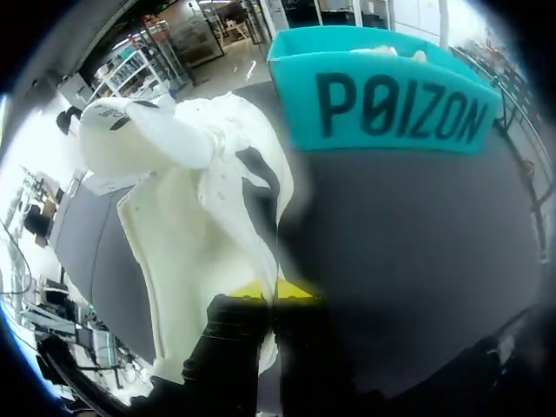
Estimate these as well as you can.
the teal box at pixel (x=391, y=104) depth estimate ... 17.0cm.
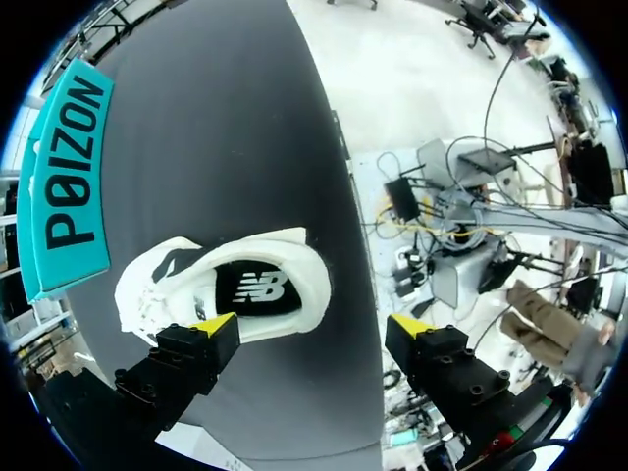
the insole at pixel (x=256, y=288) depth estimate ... 19.4cm.
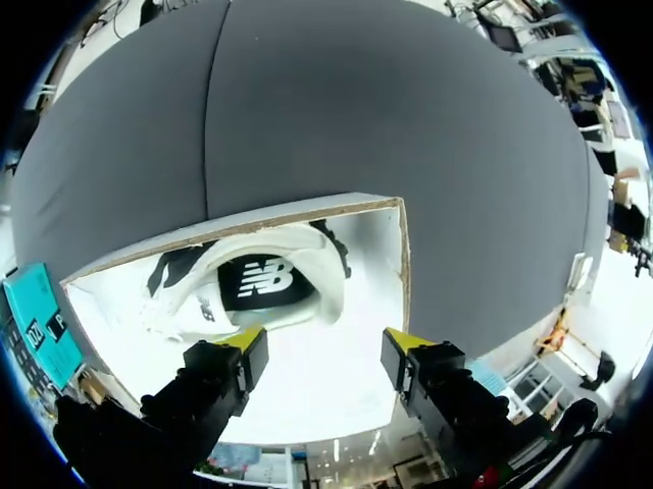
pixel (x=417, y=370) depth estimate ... 6.5cm.
